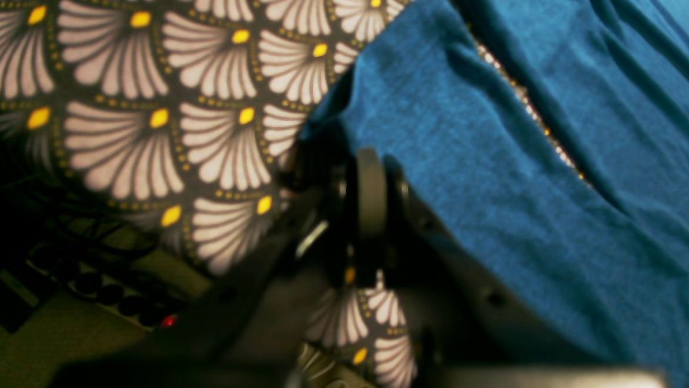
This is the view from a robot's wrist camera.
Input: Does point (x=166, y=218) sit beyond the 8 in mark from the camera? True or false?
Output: False
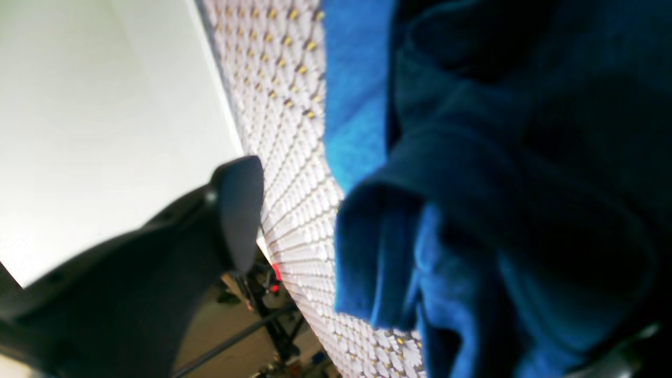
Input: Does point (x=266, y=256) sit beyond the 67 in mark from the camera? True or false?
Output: False
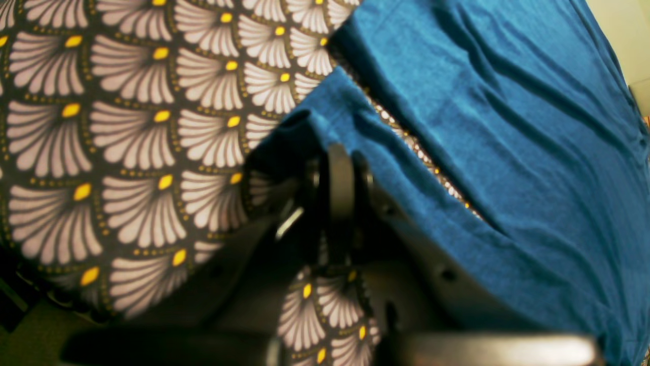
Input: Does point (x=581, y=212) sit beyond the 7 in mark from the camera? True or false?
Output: True
